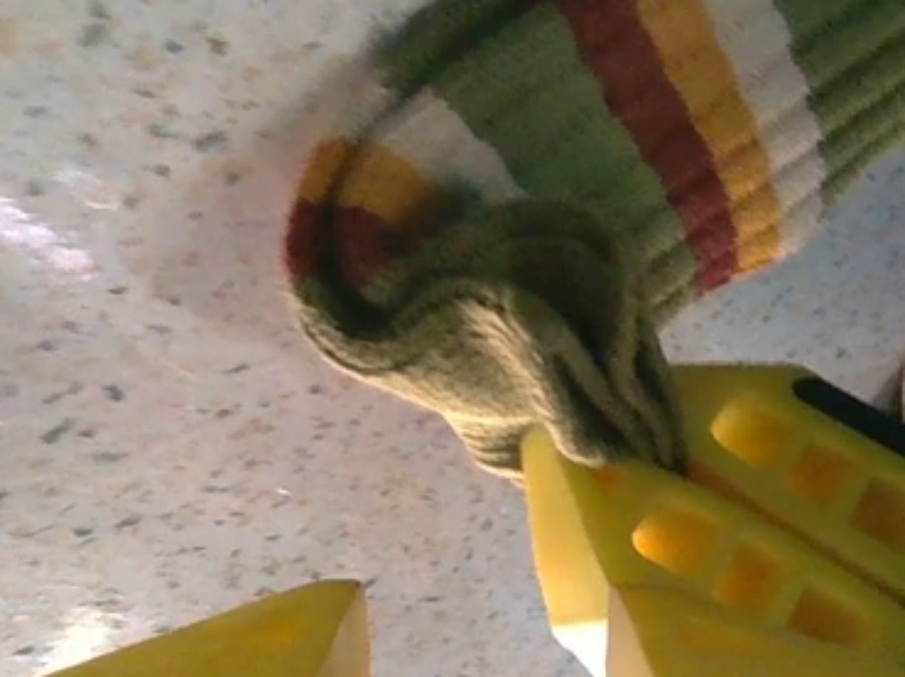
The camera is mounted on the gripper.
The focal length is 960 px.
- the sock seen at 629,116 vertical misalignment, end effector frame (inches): up: 1.2
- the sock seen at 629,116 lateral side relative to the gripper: right
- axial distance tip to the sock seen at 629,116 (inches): 2.6
